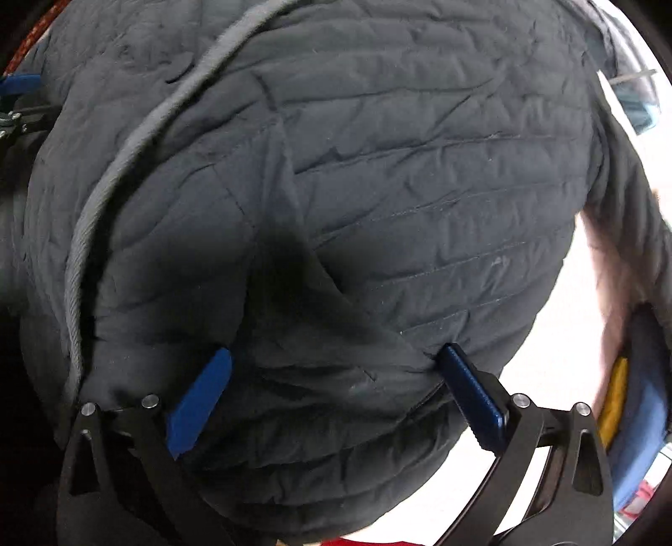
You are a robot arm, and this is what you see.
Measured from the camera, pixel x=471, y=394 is 3.2 in away.
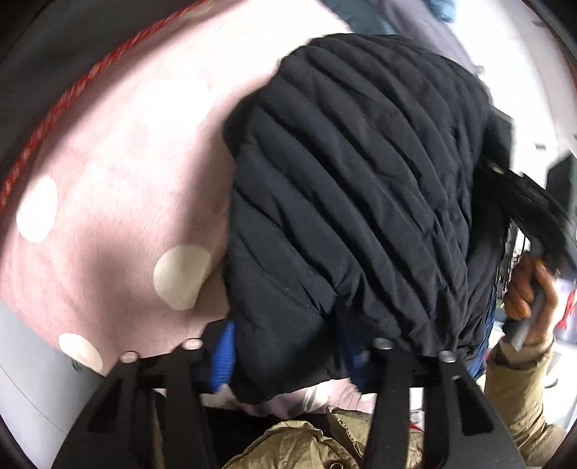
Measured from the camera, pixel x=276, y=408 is 11.1 in away.
